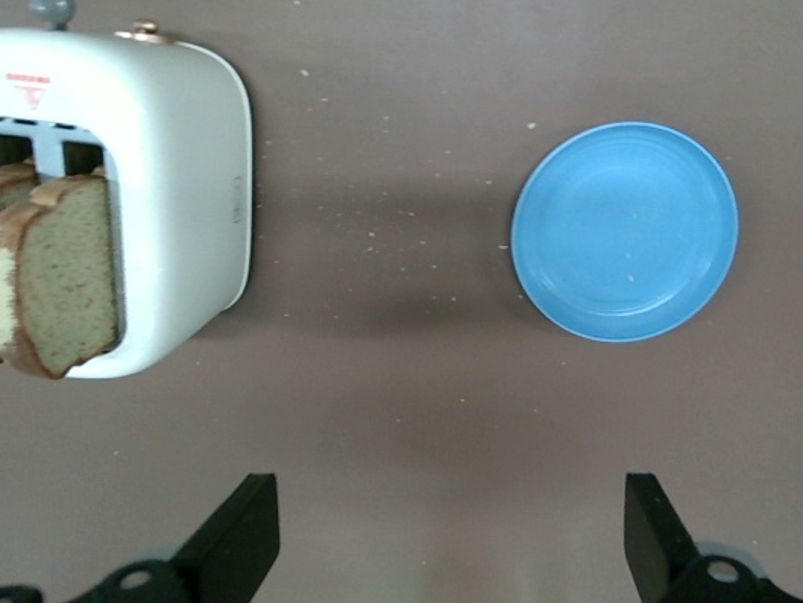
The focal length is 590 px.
Question: Which half, bottom or top, does the toaster occupy after the frame is given a three-quarter turn anticlockwise?
(a) bottom
(b) top
Answer: (b)

Question: If the blue plate near (626, 219) were slid sideways to the nearer side edge of the photo, which edge would it reach, left or right?
(a) left
(b) right
Answer: (b)

Question: To move the toaster farther from the middle of the picture, which way would it have to go, right or left?
(a) right
(b) left
Answer: (b)

Question: Would taping a card over the left half of the image leave the blue plate near (626, 219) mostly uncovered?
(a) yes
(b) no
Answer: (a)

